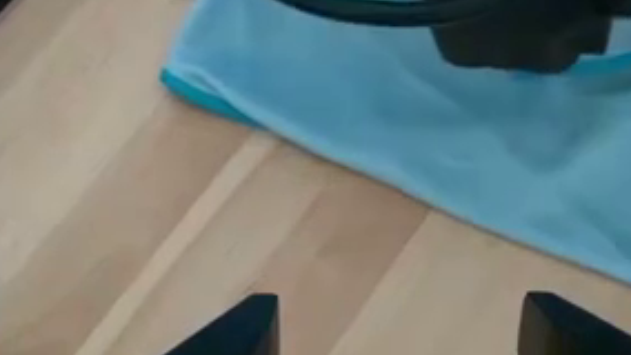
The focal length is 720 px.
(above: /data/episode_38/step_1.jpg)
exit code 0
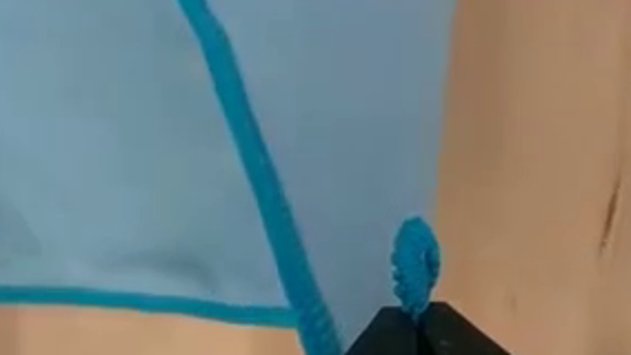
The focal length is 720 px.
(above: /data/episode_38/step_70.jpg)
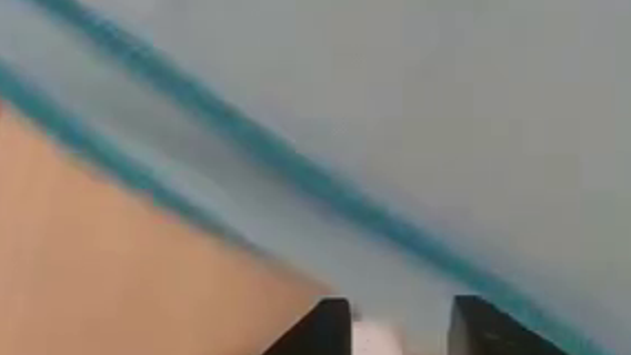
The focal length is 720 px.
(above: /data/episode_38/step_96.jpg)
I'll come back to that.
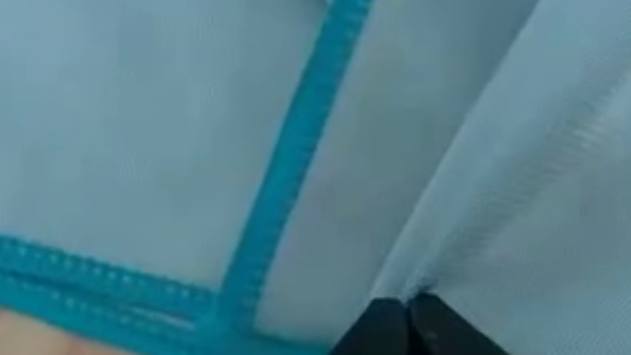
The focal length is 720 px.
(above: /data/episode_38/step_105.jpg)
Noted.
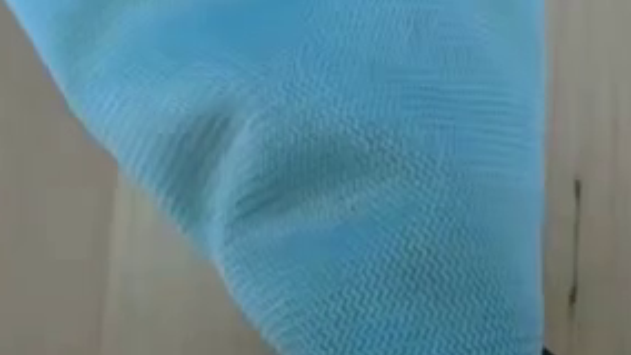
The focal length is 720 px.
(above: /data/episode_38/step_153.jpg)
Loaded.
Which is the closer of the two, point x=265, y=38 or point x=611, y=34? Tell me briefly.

Should be point x=265, y=38.

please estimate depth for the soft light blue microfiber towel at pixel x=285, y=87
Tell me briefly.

8cm, roughly.

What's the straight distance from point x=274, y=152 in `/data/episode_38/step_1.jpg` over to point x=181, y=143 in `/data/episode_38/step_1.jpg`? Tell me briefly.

Straight line: 5cm.

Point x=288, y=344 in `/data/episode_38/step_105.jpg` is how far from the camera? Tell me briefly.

It's roughly 12cm from the lens.

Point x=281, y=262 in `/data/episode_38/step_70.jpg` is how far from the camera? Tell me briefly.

29cm from the camera.

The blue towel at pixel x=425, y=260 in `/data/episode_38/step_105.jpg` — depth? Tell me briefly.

It's roughly 12cm from the lens.

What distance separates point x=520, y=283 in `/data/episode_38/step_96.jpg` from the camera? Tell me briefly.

16cm or so.

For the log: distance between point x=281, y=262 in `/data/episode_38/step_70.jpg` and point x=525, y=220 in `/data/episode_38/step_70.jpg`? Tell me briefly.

Close to 10cm.

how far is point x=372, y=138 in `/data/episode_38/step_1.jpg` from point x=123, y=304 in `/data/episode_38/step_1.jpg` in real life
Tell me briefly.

That's roughly 14cm.

